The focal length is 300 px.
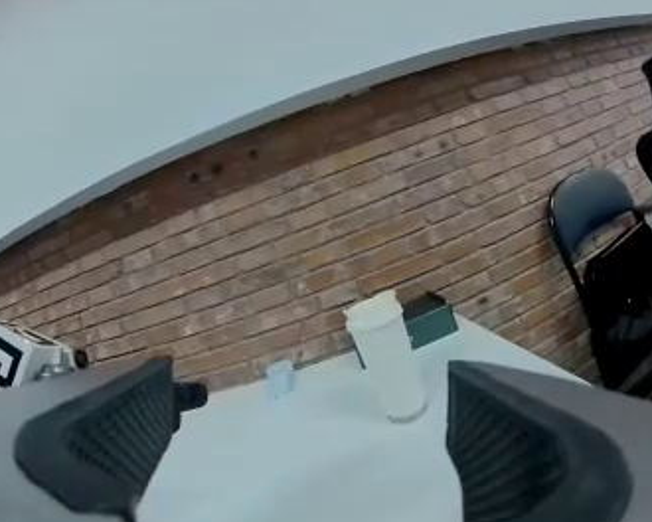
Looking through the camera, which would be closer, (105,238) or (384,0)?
(384,0)

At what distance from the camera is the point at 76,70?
2.075 feet

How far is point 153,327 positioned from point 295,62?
2.818 ft

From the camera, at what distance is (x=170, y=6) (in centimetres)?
62.6

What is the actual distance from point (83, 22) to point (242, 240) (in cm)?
94.8

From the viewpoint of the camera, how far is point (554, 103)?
0.781 metres

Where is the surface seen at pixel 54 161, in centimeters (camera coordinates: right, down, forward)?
(-81.0, -26.7, 65.2)

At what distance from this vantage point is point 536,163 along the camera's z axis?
794 mm

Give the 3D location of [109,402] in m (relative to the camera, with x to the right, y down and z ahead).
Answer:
(-0.047, 0.033, 0.056)

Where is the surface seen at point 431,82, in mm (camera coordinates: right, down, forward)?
(332, -532, 780)

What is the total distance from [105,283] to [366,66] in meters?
1.007

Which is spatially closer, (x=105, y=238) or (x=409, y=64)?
(x=409, y=64)

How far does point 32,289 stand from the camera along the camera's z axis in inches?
32.36

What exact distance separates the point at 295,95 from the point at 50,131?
0.780 m

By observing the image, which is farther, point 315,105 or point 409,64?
point 315,105

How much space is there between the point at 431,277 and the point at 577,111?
2.607 feet

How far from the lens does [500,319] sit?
0.818 meters

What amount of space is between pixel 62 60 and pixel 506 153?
1475 mm

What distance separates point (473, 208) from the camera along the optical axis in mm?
803

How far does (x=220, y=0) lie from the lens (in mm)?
628

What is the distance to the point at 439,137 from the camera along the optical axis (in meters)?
0.792
